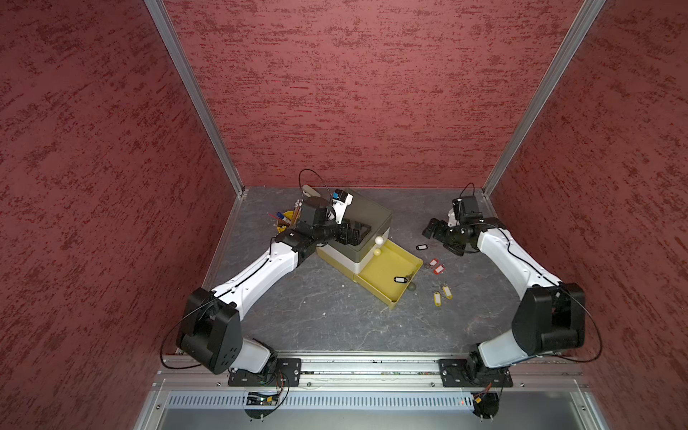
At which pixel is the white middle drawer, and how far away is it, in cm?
(337, 254), 85.1 cm
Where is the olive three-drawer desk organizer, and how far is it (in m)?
(350, 259), 0.829 m
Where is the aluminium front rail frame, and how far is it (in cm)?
(328, 381), 74.4 cm
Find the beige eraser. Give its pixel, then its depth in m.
(307, 190), 1.184 m
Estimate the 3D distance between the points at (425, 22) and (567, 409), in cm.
117.4
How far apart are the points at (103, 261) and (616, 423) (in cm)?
131.2
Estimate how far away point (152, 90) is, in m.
0.73
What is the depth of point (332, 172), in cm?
119.4
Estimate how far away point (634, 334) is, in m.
0.62
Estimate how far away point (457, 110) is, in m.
0.96
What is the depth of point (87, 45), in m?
0.55
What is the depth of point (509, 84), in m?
0.90
